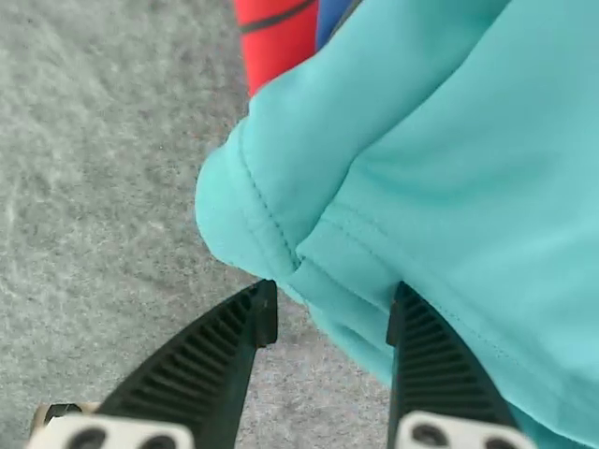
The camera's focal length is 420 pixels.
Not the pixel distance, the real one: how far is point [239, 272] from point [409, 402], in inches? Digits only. 6.2
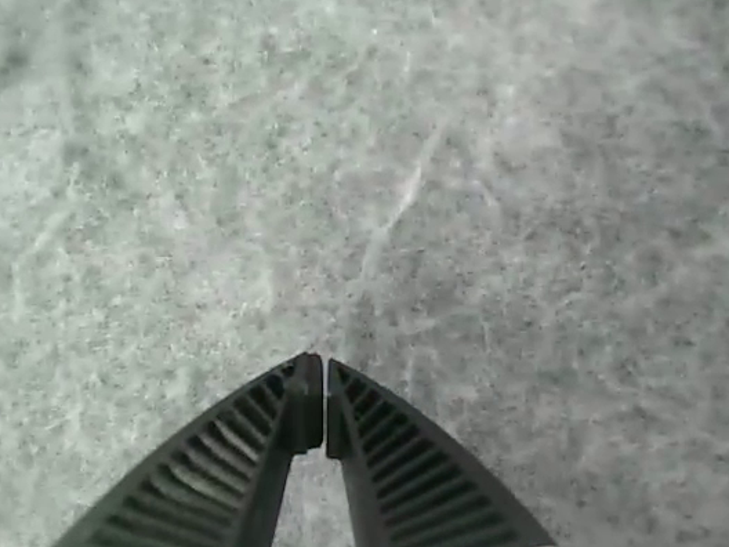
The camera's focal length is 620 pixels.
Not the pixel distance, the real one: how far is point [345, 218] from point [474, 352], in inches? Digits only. 1.6
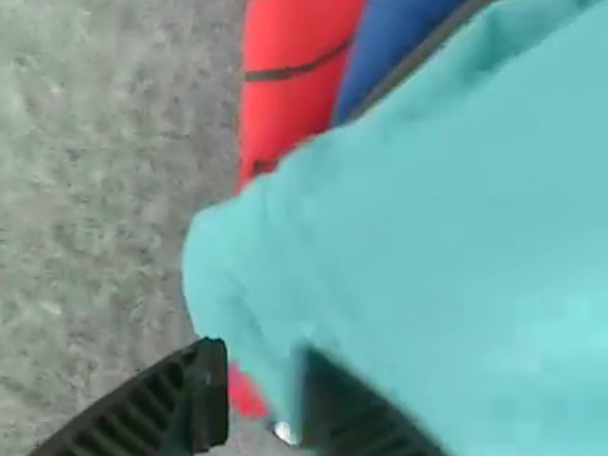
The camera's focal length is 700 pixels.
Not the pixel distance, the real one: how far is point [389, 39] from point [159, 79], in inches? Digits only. 3.2
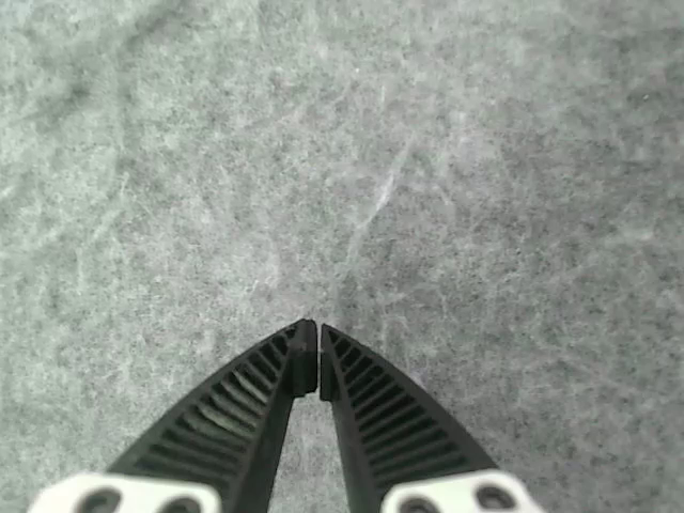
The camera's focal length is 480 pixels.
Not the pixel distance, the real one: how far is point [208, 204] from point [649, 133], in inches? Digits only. 5.0
